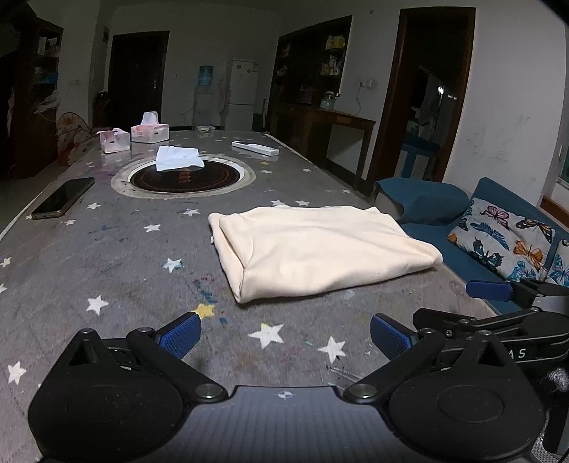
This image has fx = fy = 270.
I need to know which is nearer the camera, the point at (378,183) or the point at (397,121). Answer: The point at (378,183).
How far off is the point at (171,106) from whoever took this picture? Measure in feet. Roughly is fine. Answer: 13 ft.
Can you tell how much farther the camera is from the point at (217,110) than from the point at (278,181)? Measure in feet. Roughly is fine. Answer: 12 ft.
Guess how far the point at (415,248) is from the lens. Measure in feet. Roughly is fine. Answer: 1 ft.
does the camera sit more than 1 ft from the point at (231,298) Answer: No.
how far is the point at (278,181) from the point at (415,248) in real life
Measure in feet. Roughly is fine. Answer: 1 ft.
Distance between the point at (378,183) and the point at (231,298) please
Measure in feet. Roughly is fine. Answer: 4 ft.
